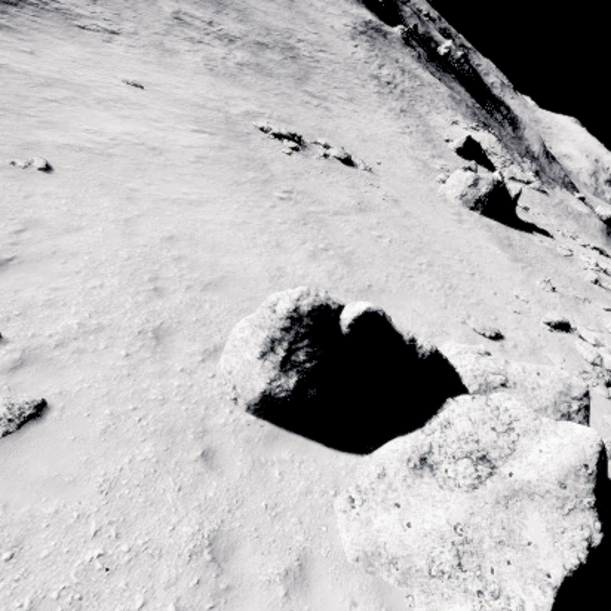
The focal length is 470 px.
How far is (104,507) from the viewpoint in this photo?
21.0 ft

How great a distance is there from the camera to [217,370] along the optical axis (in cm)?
900

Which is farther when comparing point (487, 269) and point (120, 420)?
point (487, 269)

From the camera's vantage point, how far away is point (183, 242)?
12.4 m

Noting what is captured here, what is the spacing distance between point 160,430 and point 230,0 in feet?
177

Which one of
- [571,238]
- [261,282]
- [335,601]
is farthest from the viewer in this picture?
[571,238]

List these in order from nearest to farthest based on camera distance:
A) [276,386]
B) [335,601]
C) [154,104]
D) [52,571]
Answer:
1. [52,571]
2. [335,601]
3. [276,386]
4. [154,104]

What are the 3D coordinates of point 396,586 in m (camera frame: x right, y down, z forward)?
(1.28, 3.84, 6.72)

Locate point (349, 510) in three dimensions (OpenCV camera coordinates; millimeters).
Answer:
(684, 3052, 7304)

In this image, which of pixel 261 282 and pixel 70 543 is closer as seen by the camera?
pixel 70 543

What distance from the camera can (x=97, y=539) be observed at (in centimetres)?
608

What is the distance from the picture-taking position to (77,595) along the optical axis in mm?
5581

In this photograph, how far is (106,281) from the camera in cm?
1003

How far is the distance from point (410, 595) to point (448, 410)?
9.08 ft

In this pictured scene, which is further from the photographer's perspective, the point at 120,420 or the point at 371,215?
the point at 371,215

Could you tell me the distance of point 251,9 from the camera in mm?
50697

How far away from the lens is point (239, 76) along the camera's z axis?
109 ft

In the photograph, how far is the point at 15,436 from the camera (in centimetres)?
675

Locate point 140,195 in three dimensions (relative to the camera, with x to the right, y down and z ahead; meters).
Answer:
(-4.67, -3.20, 13.65)

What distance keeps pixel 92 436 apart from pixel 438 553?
5.21 metres

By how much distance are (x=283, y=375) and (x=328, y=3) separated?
7975cm

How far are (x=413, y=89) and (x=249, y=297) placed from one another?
199ft

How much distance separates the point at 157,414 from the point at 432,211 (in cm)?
1982
